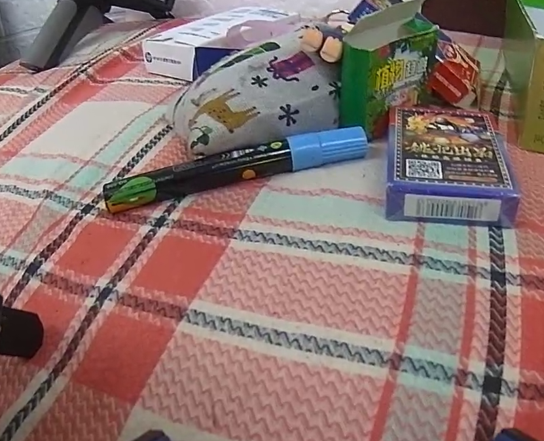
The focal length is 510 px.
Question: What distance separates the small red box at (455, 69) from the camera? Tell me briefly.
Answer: Roughly 0.286 m.

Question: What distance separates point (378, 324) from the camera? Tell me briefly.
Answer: Roughly 0.166 m.

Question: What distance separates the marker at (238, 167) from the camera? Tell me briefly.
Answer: Roughly 0.245 m.

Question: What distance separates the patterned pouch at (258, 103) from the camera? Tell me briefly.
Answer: Roughly 0.251 m.

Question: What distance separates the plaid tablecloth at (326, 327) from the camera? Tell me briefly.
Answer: Roughly 0.168 m.

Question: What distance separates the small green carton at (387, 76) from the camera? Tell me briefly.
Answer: Roughly 0.257 m.

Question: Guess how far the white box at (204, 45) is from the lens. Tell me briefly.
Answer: The depth is 0.358 m.

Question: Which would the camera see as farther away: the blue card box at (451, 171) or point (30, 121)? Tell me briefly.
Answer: Point (30, 121) is the more distant one.

